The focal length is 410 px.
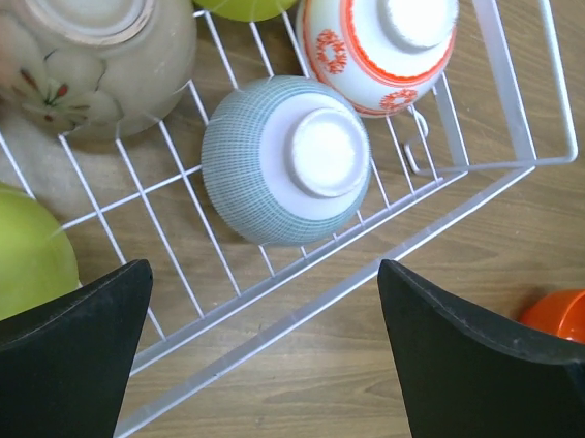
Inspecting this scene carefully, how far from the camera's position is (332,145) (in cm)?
21.6

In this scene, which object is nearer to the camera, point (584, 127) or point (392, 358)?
point (392, 358)

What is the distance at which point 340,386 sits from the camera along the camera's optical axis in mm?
348

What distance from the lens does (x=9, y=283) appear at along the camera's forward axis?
0.537 feet

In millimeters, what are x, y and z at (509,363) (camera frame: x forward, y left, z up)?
(66, -35, -23)

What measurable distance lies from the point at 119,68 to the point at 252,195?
88mm

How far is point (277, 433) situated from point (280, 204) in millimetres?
208

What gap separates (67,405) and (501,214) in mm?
439

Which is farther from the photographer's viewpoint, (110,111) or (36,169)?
(36,169)

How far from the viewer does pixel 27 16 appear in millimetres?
155

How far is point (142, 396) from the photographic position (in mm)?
275

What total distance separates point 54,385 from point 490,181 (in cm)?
43.0

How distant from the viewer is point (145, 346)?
27.5 centimetres

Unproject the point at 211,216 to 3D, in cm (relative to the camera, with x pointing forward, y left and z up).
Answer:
(29.4, 5.9, 0.2)

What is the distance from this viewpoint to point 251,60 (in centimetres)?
30.4

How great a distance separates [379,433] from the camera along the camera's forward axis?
1.209 ft

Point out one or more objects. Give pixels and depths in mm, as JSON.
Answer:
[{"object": "tan bowl", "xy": [83, 39], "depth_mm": 162}, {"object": "pale teal bowl", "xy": [283, 164], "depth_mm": 212}]
